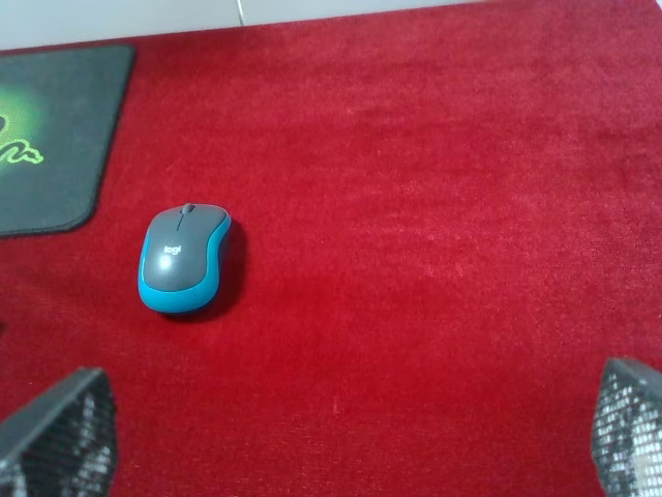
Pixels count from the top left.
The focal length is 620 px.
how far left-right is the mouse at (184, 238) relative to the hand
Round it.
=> 0.10 meters left
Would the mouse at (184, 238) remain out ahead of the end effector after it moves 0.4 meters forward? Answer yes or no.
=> no
